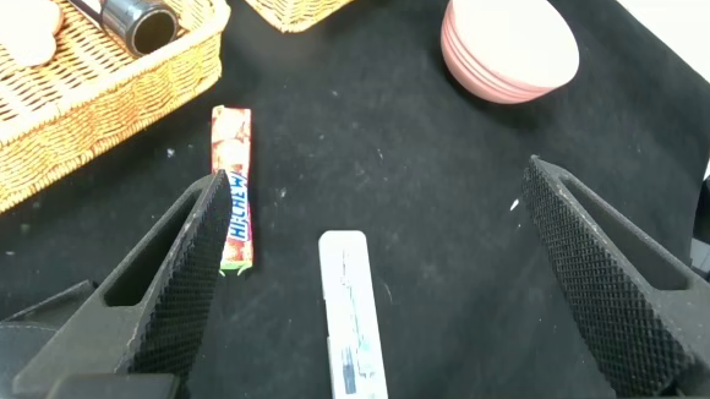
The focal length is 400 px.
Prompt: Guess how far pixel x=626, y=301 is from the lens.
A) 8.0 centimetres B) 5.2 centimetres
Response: A

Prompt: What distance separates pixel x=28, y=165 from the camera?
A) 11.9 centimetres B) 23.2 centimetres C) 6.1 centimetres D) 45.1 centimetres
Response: B

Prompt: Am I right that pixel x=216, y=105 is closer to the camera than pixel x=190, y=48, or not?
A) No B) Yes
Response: A

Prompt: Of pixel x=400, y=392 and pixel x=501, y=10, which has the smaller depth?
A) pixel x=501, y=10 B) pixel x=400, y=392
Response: B

